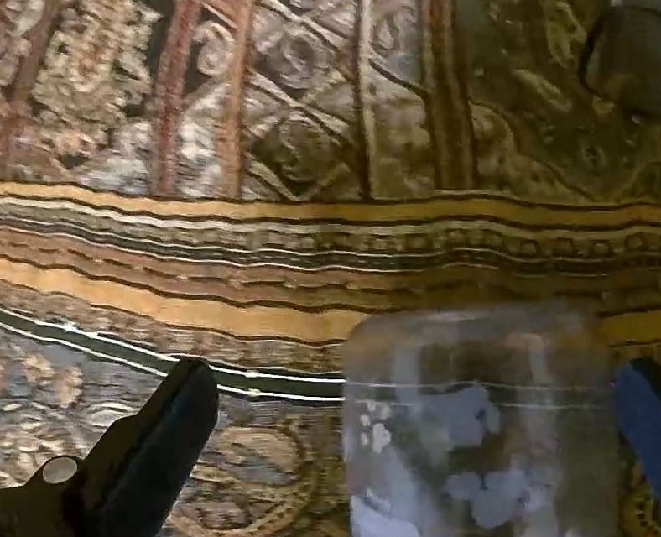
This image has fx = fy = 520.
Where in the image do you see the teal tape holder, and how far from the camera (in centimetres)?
I don't see a teal tape holder.
Any cloth in view? Yes or no?
Yes
Tell me the distance from the viewpoint to the surface at column 274, row 64. Use a full sentence.
In camera coordinates, the surface at column 274, row 64 has a depth of 19.8cm.
